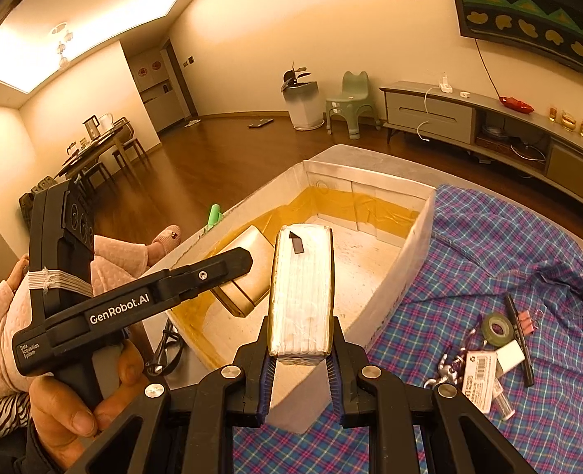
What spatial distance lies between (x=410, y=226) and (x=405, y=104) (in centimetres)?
141.8

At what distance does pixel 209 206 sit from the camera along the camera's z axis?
1.627m

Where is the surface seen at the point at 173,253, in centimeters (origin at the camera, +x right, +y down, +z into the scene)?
(-26.5, 3.3, 52.4)

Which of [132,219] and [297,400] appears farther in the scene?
[132,219]

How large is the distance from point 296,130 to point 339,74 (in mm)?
711

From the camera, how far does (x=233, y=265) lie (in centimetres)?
16.2

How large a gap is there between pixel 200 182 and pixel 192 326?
1.866m

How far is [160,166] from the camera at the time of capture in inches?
110.30

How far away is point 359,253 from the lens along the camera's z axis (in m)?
0.383

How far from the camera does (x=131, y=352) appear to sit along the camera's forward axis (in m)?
0.132

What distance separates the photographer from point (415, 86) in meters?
1.310

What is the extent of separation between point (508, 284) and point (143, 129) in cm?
461.9

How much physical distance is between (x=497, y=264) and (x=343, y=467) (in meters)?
0.348

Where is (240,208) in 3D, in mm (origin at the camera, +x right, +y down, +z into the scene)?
(-70, -39, 347)

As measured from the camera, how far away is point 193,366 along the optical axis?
309mm

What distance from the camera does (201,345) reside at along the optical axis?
0.242 meters

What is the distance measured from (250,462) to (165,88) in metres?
5.853

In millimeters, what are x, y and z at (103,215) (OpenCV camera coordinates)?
(-2130, -291, 2289)

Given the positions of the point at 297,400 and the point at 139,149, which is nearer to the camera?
the point at 297,400

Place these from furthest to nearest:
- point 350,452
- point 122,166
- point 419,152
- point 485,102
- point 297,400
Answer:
1. point 122,166
2. point 419,152
3. point 485,102
4. point 350,452
5. point 297,400

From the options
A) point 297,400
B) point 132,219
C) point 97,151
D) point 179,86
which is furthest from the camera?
point 179,86

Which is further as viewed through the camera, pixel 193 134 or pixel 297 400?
pixel 193 134

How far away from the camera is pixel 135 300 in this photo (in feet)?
0.328
